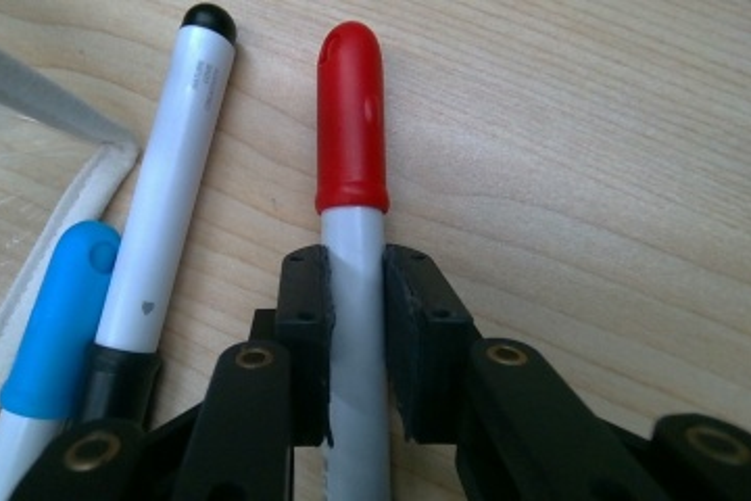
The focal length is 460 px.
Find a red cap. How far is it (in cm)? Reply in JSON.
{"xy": [349, 65], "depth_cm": 9.0}
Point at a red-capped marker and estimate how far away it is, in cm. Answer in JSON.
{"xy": [351, 193], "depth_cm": 8.6}
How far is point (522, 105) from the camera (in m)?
0.115
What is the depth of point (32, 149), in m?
0.130
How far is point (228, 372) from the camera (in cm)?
6.5
